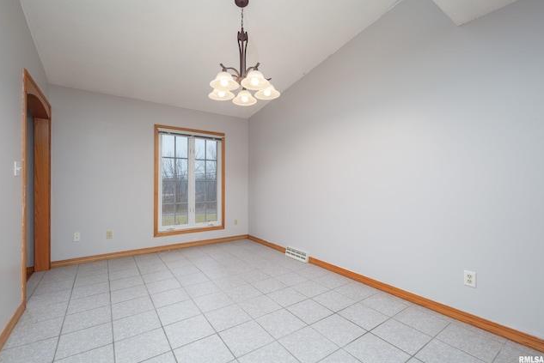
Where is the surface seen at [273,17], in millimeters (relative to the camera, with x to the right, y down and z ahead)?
(17, -1688, 2477)

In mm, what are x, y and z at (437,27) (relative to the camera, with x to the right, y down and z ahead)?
(1483, -1383, 2157)

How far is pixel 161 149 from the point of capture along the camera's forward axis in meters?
3.98

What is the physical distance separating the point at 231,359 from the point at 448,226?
79.2 inches

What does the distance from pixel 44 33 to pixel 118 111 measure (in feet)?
4.19

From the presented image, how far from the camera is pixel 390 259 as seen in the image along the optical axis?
250 centimetres

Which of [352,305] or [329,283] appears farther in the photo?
[329,283]

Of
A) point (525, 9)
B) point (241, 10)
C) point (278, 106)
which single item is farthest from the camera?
point (278, 106)

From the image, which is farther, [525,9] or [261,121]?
[261,121]

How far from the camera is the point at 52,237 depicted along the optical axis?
3.13m

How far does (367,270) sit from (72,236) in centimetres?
383

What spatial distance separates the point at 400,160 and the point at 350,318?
5.14 feet

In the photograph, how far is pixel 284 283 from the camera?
2730 mm

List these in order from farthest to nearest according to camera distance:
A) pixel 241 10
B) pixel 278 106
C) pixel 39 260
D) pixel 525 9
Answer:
pixel 278 106 > pixel 39 260 > pixel 241 10 > pixel 525 9

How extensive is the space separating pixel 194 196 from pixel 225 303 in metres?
2.43

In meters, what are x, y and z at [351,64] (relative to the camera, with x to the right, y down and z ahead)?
(0.96, -1.41, 2.90)

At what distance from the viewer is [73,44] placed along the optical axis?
254cm

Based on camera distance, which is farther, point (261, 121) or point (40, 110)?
point (261, 121)

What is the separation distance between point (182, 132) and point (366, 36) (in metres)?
3.06

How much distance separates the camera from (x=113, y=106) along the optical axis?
3536mm

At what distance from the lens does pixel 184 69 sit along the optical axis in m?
3.17

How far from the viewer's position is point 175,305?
221 centimetres

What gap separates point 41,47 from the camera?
254 centimetres
